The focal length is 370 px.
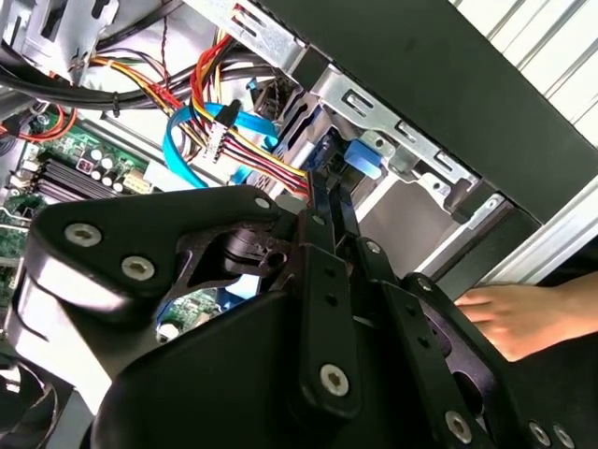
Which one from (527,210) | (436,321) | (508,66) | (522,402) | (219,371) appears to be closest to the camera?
(219,371)

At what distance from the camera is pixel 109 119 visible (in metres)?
0.295

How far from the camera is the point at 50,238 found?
6.6cm

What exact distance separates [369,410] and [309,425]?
1.5 centimetres

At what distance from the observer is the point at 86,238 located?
0.230 feet

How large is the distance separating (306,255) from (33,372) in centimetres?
38.1

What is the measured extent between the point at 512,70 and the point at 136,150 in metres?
0.276

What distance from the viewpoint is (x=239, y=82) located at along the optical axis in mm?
292

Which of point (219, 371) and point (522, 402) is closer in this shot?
point (219, 371)

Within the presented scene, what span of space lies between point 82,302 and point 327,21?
0.108 metres

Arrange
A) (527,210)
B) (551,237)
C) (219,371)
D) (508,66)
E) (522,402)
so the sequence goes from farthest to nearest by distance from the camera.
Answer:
(551,237) > (527,210) > (508,66) > (522,402) > (219,371)

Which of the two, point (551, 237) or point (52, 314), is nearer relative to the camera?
point (52, 314)

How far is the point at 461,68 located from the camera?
0.429 feet

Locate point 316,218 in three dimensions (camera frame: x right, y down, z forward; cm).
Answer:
(0.6, -0.1, 12.1)

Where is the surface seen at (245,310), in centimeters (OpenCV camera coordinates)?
(-1.1, 1.9, 8.0)

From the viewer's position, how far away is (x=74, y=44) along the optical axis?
0.218 m

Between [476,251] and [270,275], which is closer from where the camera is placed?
[270,275]

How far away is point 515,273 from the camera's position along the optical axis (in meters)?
0.431

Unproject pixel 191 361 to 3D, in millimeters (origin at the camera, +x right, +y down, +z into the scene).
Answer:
(-18, 24, 63)

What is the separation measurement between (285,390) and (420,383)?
0.090 feet

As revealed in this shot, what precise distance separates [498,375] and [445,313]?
22mm

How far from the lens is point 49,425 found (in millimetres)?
330

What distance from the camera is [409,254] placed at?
208 millimetres
